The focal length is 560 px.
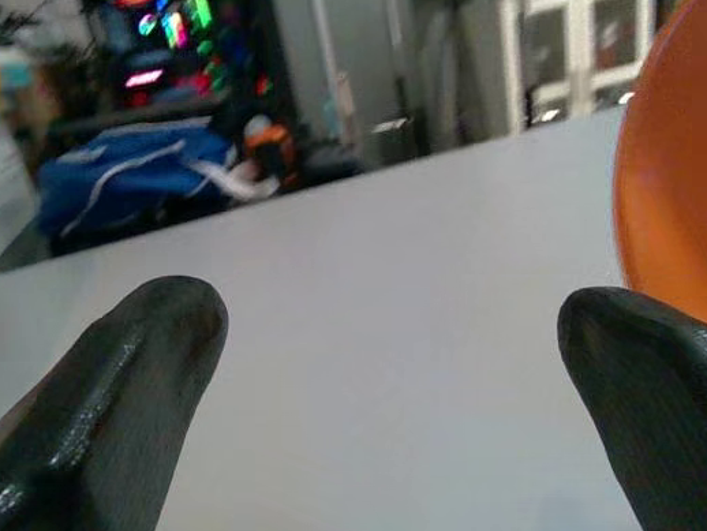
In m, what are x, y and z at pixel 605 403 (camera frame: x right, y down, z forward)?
(0.041, 0.022, 0.090)

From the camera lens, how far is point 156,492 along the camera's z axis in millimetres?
77

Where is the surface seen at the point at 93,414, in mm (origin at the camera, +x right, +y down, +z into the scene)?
(-29, 16, 61)

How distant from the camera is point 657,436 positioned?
7.5 cm

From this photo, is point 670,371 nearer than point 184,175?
Yes

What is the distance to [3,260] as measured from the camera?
830 mm

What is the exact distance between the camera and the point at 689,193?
0.187 m

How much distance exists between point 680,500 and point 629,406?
0.014 m

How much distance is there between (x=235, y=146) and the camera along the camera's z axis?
3.222ft

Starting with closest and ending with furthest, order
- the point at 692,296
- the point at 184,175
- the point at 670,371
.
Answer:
1. the point at 670,371
2. the point at 692,296
3. the point at 184,175

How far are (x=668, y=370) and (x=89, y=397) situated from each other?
2.80 inches

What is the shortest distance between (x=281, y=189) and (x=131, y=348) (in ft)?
2.714

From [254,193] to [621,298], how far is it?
80.6 cm

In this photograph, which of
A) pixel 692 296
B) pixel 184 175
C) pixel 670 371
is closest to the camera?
pixel 670 371

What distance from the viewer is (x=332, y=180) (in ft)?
2.887

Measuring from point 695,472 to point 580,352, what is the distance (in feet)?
0.102

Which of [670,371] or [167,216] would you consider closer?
[670,371]

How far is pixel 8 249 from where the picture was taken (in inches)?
34.12

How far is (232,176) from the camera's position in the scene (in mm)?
888

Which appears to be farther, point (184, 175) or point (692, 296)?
point (184, 175)

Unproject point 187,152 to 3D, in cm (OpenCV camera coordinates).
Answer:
(-26.1, -17.9, 86.5)

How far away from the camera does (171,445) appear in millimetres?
83
